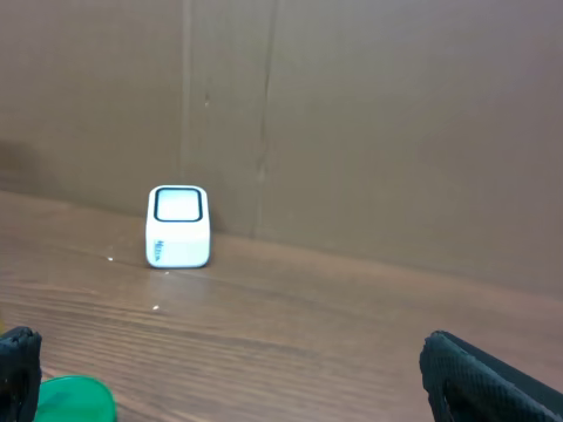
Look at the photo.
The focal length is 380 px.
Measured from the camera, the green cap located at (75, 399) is 23.0 centimeters away.
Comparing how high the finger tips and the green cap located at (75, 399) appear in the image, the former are higher.
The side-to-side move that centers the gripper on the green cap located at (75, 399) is 10.1 centimeters to the left.
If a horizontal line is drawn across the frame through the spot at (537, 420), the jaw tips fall above it.
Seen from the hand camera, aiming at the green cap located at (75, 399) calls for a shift down.
